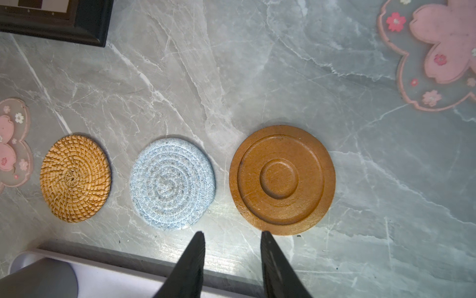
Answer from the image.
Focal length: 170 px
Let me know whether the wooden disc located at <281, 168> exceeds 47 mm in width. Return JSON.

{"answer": true}

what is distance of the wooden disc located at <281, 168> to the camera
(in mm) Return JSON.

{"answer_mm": 185}

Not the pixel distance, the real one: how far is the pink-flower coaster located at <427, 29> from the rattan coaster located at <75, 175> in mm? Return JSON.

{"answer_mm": 436}

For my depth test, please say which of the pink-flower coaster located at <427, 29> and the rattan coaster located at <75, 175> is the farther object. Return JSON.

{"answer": "rattan coaster"}

